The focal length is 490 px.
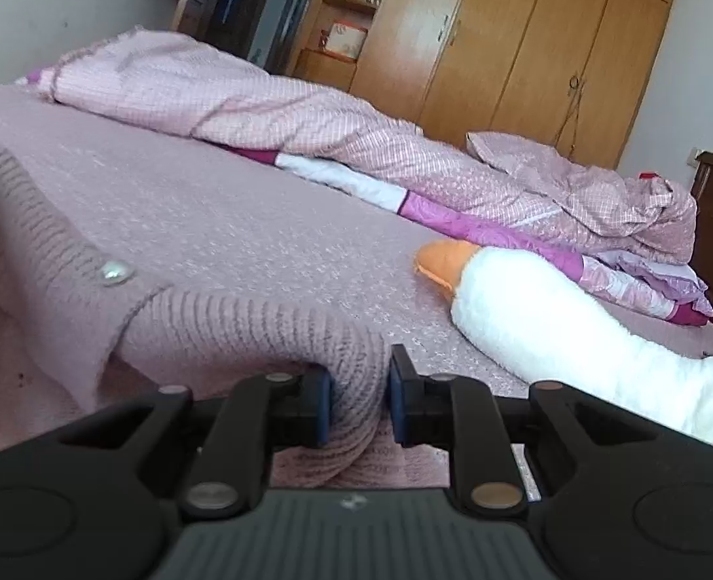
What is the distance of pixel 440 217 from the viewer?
1.019 metres

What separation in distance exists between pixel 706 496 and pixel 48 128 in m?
0.943

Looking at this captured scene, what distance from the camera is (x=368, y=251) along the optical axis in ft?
2.406

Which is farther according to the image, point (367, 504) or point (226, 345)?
point (226, 345)

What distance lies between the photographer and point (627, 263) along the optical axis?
1.013m

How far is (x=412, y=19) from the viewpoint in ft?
7.678

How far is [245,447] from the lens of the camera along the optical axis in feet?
0.232

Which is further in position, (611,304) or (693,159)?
(693,159)

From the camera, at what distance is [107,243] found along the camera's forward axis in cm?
46.8

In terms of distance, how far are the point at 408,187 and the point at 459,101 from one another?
67.31 inches

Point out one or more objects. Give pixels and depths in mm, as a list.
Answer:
- pearly button [114, 270]: 141 mm

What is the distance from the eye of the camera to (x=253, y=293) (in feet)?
1.634

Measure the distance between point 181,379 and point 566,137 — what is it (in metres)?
2.772

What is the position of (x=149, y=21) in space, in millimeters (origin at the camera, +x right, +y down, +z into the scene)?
(-1356, -1707, 2603)

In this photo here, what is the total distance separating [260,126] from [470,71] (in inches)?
72.26

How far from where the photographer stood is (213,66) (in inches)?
42.20

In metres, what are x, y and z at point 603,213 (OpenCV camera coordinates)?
(0.579, -0.167, 1.026)

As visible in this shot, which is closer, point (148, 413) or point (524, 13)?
point (148, 413)
